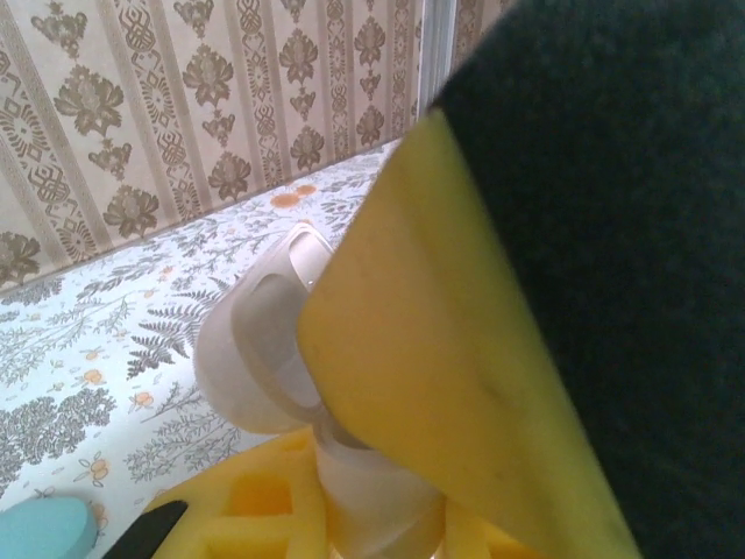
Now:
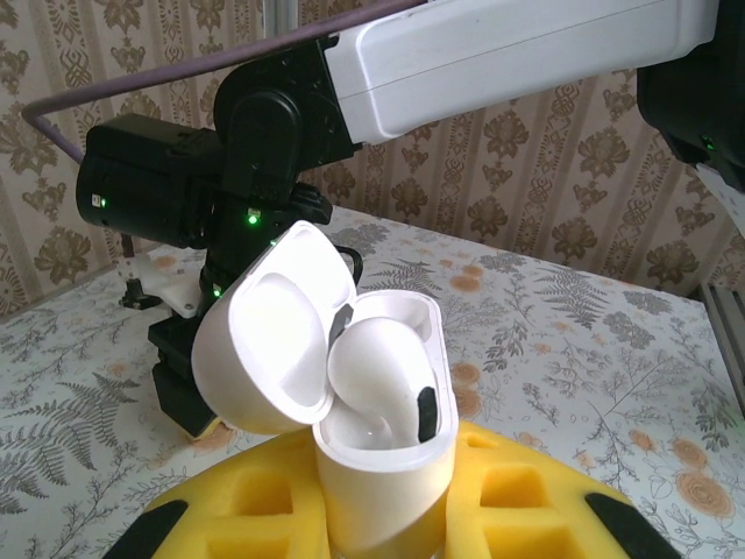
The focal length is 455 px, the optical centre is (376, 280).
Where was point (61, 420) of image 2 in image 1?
[206, 306]
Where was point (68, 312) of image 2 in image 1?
[226, 223]
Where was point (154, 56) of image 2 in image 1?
out of view
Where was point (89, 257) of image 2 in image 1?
[249, 180]
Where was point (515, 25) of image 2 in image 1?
out of view
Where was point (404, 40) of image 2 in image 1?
out of view
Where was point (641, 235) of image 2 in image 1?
out of view
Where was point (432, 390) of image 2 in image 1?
moved
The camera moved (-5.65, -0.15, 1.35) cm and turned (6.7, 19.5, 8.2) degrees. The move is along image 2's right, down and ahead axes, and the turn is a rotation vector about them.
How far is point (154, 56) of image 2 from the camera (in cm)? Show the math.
Same point in image 1: out of view, so can't triangulate
Depth ≈ 57.5 cm
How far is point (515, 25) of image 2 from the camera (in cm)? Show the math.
Same point in image 1: out of view, so can't triangulate
Depth ≈ 21.2 cm
